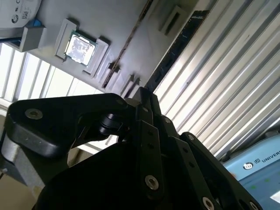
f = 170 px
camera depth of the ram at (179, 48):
14 centimeters
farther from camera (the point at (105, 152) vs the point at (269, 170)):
the point at (269, 170)
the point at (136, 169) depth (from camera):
6 centimeters
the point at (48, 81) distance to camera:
28 centimeters
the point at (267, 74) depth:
27 centimeters
